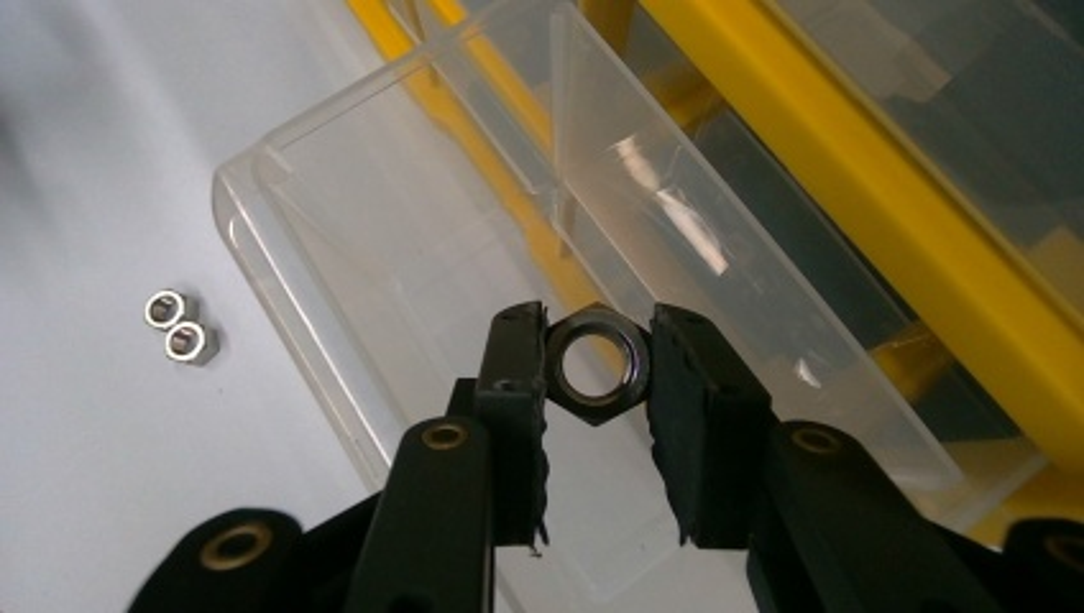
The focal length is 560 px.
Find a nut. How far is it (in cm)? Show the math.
Location: (190, 338)
Endpoints: (167, 343), (216, 343)
Size in the image = 216 - 167 = 49 px
True size ≈ 2.5 cm
Distance from the camera = focal length · true size / size in the image = 560 · 2.5 / 49 = 28.6 cm
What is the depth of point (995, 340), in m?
0.078
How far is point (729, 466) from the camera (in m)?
0.075
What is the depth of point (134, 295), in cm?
29.8
